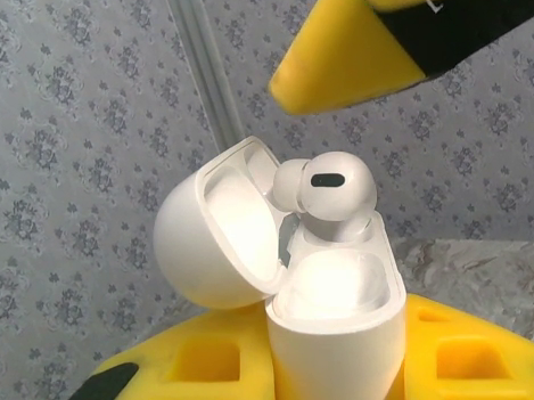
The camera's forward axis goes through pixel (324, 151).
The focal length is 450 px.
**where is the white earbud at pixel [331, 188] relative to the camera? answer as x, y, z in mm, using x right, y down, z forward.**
1, 7, 81

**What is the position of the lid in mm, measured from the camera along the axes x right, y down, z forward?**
-17, 11, 70

